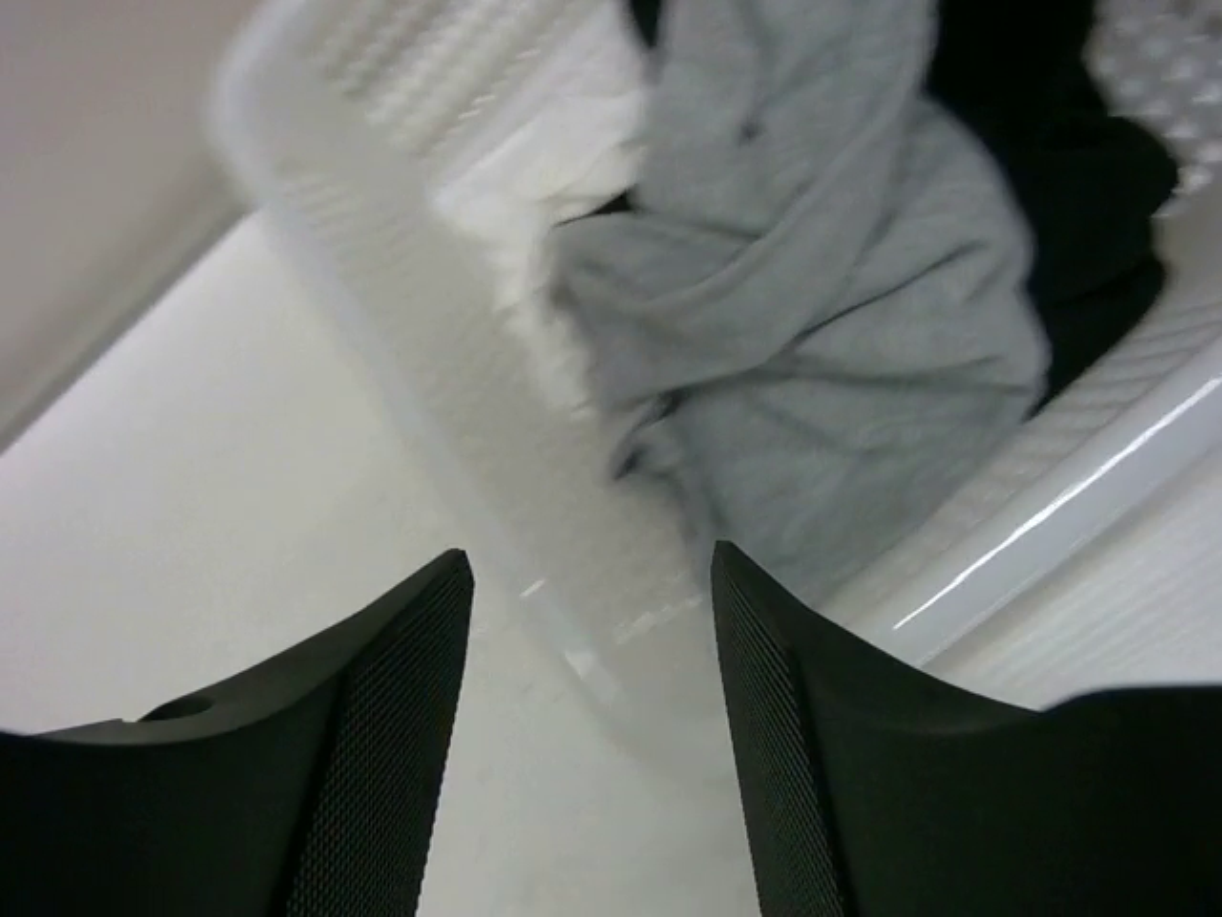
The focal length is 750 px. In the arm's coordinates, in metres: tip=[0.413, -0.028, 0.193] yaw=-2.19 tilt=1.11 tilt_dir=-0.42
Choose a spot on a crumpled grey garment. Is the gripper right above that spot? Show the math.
Crumpled grey garment: pixel (860, 230)
Spot straight below the gripper: (764, 589)
Gap right in the picture ≈ 0.052 m
Gap up in the picture ≈ 0.106 m
Picture right, in the arm's axes = (cos(yaw), sin(yaw)) = (cos(-2.19), sin(-2.19)) = (-0.580, -0.814)
Picture up, in the arm's axes = (-sin(yaw), cos(yaw)) = (0.814, -0.580)
Move = gap right × picture right + gap up × picture up = 0.052 × (-0.580, -0.814) + 0.106 × (0.814, -0.580) = (0.056, -0.104) m
Target = tip + move = (0.413, -0.028) + (0.056, -0.104) = (0.469, -0.132) m
Distance to move = √(0.056² + (-0.104)²) = 0.118 m
Lined up (within 0.02 m)? 0.118 ≥ 0.02, so no
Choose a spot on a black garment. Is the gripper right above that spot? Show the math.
Black garment: pixel (1068, 172)
Spot straight below the gripper: (764, 589)
Gap right in the picture ≈ 0.114 m
Gap up in the picture ≈ 0.121 m
Picture right, in the arm's axes = (cos(yaw), sin(yaw)) = (cos(-2.19), sin(-2.19)) = (-0.580, -0.814)
Picture up, in the arm's axes = (-sin(yaw), cos(yaw)) = (0.814, -0.580)
Move = gap right × picture right + gap up × picture up = 0.114 × (-0.580, -0.814) + 0.121 × (0.814, -0.580) = (0.032, -0.163) m
Target = tip + move = (0.413, -0.028) + (0.032, -0.163) = (0.445, -0.191) m
Distance to move = √(0.032² + (-0.163)²) = 0.166 m
Lined up (within 0.02 m)? 0.166 ≥ 0.02, so no
